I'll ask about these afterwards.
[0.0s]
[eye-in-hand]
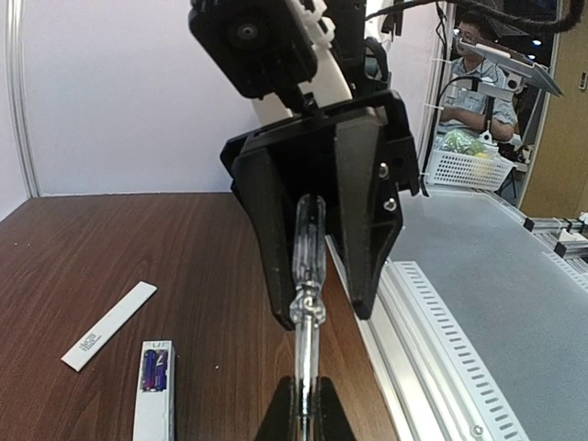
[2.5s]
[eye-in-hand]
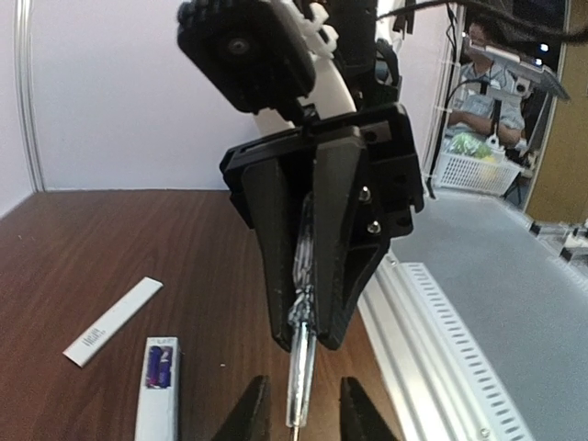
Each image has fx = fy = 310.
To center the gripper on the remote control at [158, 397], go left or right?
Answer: Left
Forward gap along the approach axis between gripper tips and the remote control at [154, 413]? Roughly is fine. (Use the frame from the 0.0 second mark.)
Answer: 6 cm
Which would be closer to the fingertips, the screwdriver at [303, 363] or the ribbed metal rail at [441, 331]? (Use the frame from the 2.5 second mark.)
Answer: The screwdriver
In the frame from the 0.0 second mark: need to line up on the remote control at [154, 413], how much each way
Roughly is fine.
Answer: 12 cm to the left / 13 cm down
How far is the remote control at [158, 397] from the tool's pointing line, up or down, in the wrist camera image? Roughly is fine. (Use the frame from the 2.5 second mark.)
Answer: 12 cm down
